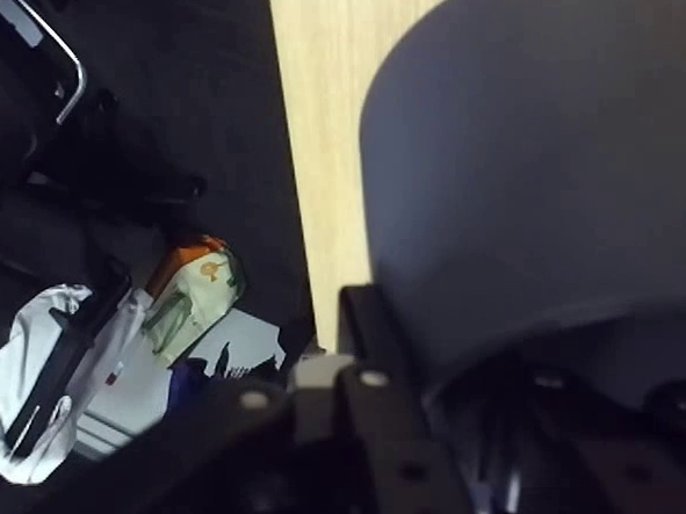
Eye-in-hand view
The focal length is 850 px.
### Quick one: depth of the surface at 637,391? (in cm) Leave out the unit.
18.6

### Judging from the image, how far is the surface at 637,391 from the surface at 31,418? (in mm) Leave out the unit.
2509

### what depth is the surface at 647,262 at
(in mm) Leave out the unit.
129

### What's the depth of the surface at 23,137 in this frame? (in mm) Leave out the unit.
1485

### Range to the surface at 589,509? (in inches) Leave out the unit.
3.9

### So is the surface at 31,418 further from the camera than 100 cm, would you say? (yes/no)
yes

